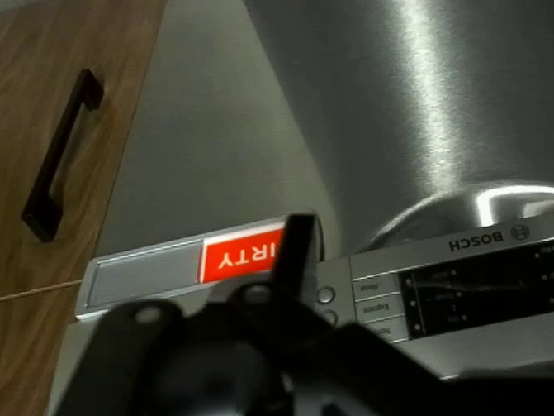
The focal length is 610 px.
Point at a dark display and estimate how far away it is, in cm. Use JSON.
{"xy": [541, 278], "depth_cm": 36.2}
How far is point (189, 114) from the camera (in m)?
0.57
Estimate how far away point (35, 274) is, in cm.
49.6
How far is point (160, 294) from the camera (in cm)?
41.4
